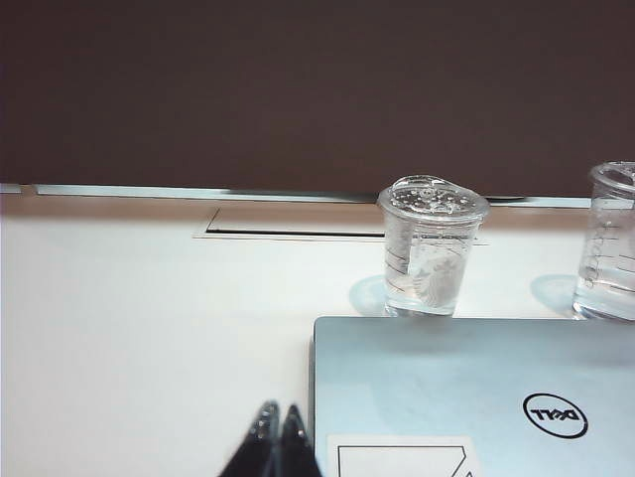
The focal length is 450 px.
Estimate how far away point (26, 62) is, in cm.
63.8
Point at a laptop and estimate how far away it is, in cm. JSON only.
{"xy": [537, 393], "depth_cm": 32.5}
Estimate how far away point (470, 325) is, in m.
0.40
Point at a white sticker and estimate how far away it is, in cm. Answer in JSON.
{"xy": [355, 456], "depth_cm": 27.2}
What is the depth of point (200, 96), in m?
0.66
